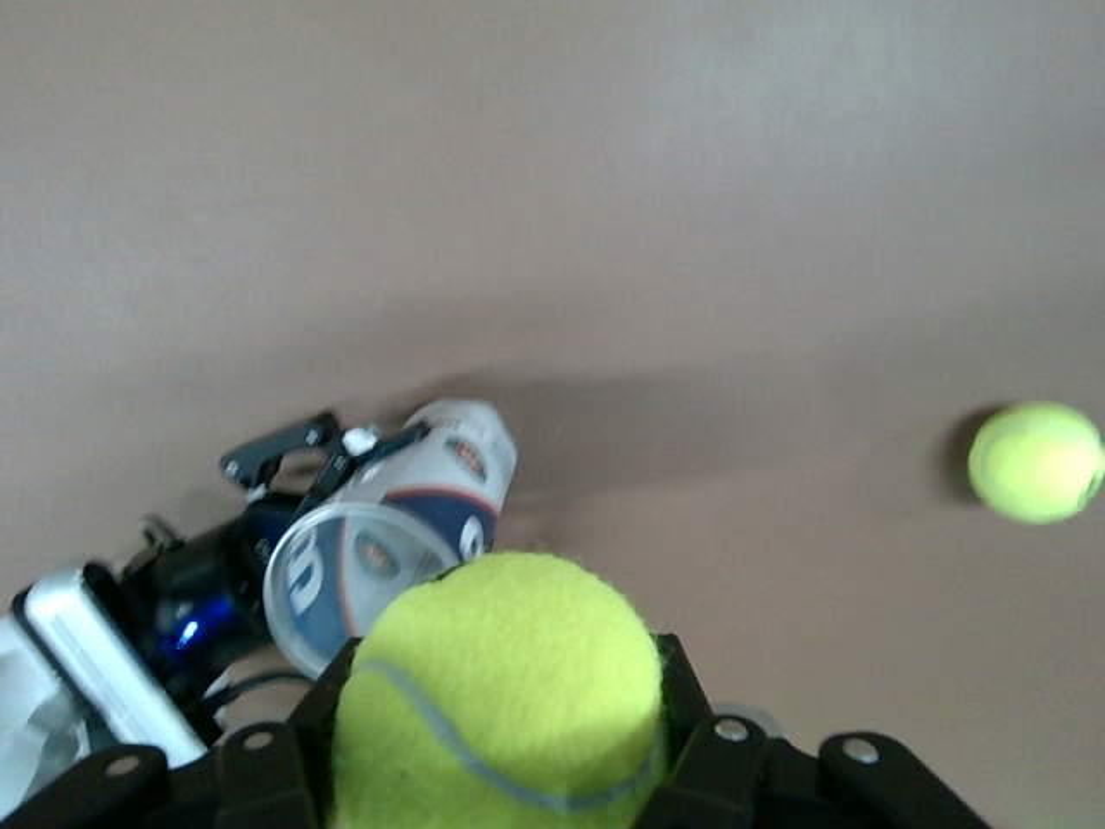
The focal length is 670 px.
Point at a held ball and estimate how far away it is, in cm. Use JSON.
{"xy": [499, 689], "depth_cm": 11.4}
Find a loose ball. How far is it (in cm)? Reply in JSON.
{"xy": [1036, 461], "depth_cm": 38.3}
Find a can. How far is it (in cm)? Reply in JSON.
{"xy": [387, 536], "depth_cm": 26.4}
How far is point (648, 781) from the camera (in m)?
0.114
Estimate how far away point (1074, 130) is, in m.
0.381
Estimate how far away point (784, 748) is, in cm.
11.3
